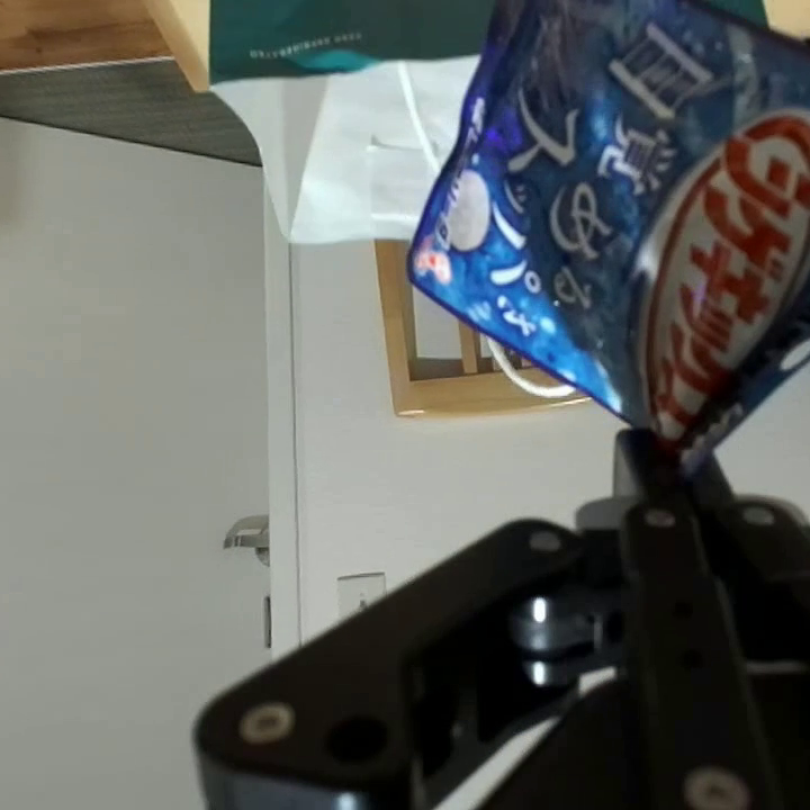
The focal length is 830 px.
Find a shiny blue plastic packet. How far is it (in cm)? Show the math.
Location: (705, 195)
Edge pixels: (577, 387), (802, 45)
Span in pixels = sqrt((802 - 577)**2 + (387 - 45)**2) = 409 px
True span ~ 6.7 cm
Distance from the camera = focal length * true span / span in pixels = 830 * 6.7 / 409 = 13.6 cm
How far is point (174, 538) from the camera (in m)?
1.815
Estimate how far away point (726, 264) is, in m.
0.133
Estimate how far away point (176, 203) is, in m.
2.065
